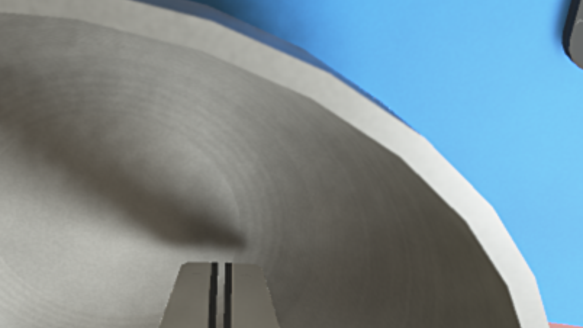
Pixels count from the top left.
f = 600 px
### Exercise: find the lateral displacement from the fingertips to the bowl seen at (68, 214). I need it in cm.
Left by 3.2 cm.

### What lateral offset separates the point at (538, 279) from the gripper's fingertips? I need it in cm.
Right by 7.2 cm.

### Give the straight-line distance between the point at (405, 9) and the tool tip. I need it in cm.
About 6.3 cm.

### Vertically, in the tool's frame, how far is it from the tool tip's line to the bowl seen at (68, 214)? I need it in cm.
Up by 1.0 cm.

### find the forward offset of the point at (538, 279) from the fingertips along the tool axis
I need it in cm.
About 0.9 cm.

